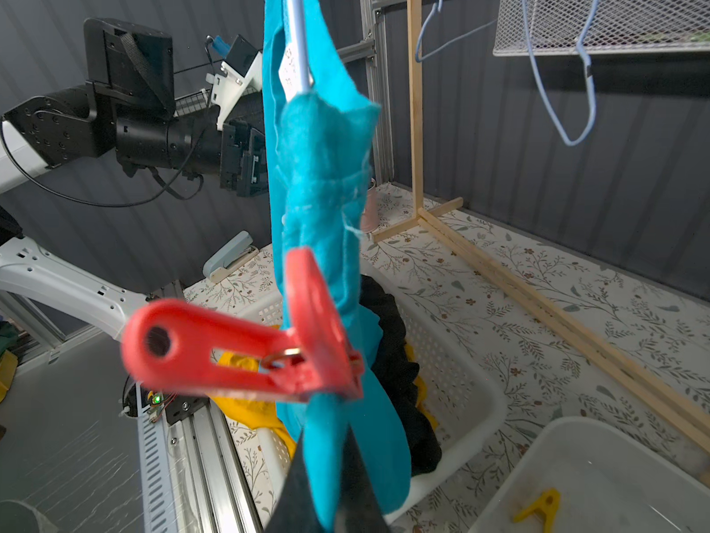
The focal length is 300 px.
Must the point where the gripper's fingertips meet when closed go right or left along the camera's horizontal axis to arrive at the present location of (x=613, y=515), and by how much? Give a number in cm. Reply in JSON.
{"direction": "right", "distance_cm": 27.0}

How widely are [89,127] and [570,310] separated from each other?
28.19 inches

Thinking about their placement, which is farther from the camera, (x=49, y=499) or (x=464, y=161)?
(x=464, y=161)

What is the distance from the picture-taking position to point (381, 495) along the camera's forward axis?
135 millimetres

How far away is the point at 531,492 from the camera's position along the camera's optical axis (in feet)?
1.15

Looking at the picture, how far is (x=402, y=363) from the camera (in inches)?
14.38

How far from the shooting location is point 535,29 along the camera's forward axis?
1.460 feet

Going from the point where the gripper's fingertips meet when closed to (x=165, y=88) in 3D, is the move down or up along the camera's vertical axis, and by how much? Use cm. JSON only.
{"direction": "up", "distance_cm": 21.9}

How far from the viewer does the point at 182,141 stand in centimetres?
30.9

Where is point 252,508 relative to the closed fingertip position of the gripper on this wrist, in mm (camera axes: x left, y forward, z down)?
(128, 289, 246)

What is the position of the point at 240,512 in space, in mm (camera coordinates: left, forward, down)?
(150, 383, 299)

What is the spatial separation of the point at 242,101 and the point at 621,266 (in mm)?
729

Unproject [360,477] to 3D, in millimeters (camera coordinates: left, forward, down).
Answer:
(-1, 69, 45)

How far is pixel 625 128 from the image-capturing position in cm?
52.2

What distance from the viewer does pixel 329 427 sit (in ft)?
0.22

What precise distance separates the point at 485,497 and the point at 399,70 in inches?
34.50

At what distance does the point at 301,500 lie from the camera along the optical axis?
0.203 ft

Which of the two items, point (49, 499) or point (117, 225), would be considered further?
point (117, 225)

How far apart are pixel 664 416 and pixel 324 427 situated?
534 mm

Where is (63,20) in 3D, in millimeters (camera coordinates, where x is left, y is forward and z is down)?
(506, 467, -397)

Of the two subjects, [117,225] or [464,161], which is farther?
[464,161]

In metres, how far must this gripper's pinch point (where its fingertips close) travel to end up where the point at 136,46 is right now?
0.34

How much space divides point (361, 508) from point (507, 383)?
0.48 meters

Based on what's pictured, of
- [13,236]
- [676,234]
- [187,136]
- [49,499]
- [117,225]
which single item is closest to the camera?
[187,136]

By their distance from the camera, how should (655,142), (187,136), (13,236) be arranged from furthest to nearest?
(655,142) > (13,236) > (187,136)

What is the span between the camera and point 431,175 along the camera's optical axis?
0.91 metres

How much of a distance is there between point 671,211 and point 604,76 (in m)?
0.23
